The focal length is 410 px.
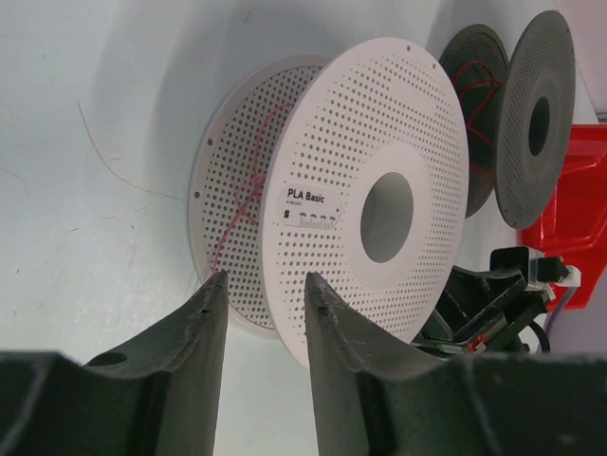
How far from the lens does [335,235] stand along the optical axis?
0.682 feet

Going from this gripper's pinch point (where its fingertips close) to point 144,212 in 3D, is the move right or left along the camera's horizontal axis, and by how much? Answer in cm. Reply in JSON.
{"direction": "left", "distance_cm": 6.9}

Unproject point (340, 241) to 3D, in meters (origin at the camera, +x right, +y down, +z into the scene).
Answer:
(0.018, 0.007, 0.211)

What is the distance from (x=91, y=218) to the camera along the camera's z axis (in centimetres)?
18.6

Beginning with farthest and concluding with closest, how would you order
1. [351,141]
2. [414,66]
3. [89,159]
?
[414,66], [351,141], [89,159]

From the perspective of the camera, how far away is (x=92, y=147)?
18.1 cm

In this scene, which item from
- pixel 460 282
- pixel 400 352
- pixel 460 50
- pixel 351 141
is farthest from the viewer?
pixel 460 50

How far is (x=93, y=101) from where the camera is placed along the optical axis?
17.8 centimetres

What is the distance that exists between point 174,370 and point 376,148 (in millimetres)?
180

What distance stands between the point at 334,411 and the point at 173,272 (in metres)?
0.165

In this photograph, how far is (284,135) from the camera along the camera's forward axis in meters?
0.173

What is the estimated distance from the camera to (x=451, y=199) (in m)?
0.285

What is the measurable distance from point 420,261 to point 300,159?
0.131 metres

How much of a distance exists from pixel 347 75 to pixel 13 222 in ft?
0.535

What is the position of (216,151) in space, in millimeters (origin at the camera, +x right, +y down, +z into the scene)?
(-50, -43, 229)

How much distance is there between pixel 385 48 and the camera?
0.209 m

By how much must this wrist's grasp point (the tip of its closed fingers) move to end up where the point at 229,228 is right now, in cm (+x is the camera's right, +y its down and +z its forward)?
(-3.2, -1.9, 9.6)

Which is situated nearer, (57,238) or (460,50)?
(57,238)

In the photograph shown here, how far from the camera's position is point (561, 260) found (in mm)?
381

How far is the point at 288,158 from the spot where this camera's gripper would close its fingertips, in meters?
0.057

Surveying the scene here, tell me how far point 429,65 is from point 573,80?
0.301 m

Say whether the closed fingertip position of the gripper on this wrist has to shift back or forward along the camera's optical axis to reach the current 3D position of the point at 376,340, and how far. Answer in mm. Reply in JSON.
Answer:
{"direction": "back", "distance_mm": 63}

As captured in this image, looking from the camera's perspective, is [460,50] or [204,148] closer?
[204,148]

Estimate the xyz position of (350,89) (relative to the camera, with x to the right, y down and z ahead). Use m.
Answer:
(0.022, -0.066, 0.198)

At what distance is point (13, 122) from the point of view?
0.157m

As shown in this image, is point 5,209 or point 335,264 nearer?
point 5,209
